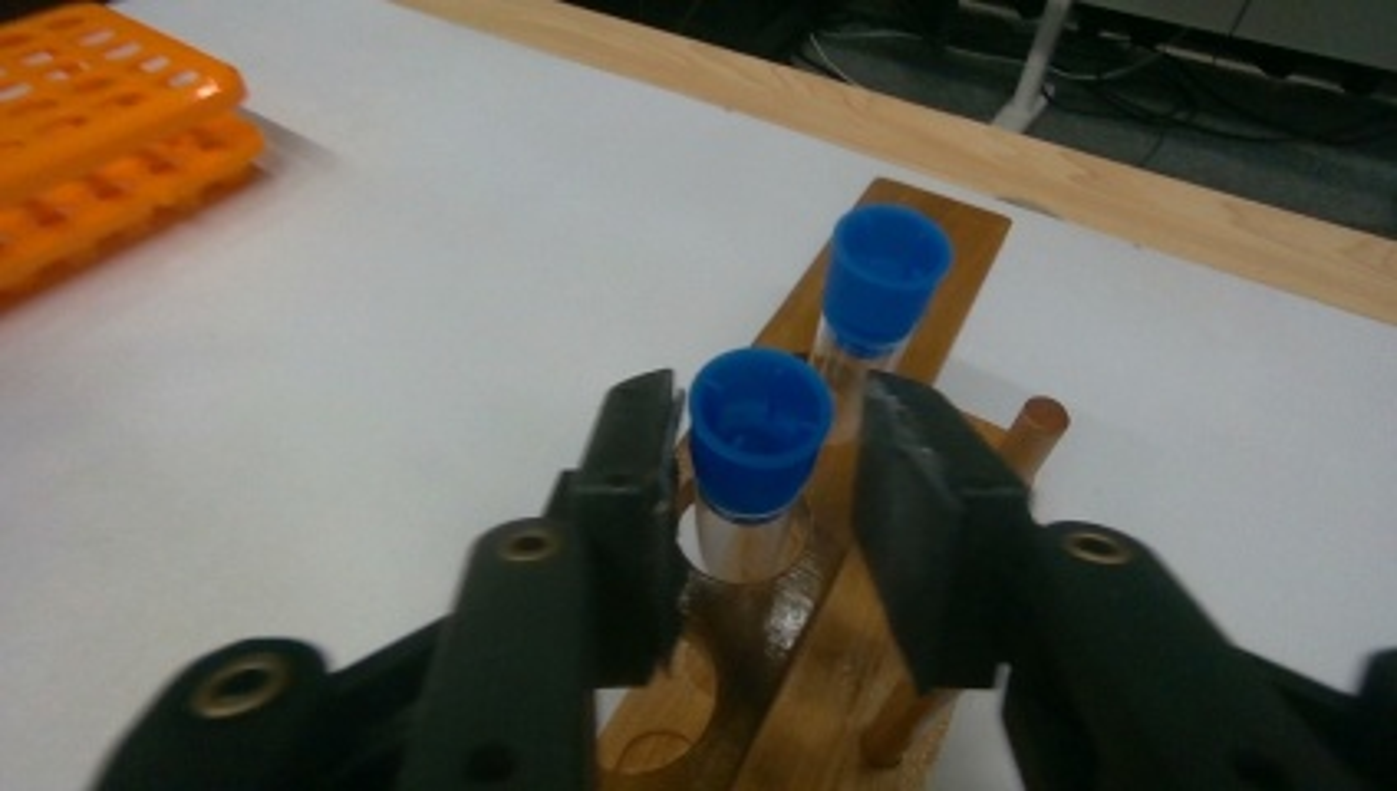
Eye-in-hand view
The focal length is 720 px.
1. Sorting the image centre and the orange rack at column 130, row 136 by x ascending, which comes first, the object or the centre?
the object
2. To put the orange rack at column 130, row 136 at the image centre by sliding the object itself, should it move right or left?
right
